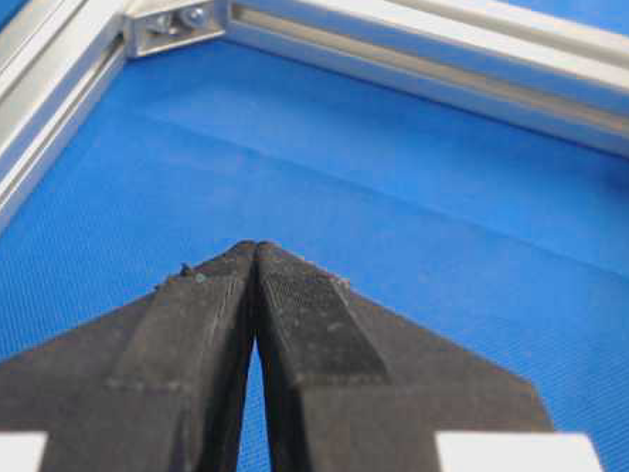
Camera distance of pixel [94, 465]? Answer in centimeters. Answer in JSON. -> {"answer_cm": 6.5}
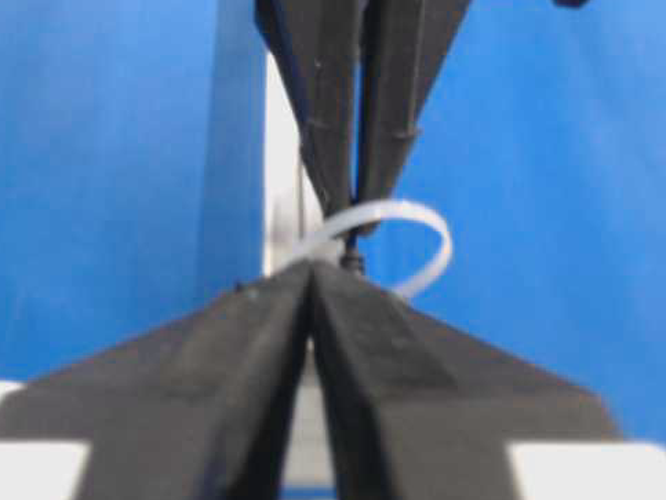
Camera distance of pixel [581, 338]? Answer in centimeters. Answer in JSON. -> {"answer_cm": 29.6}
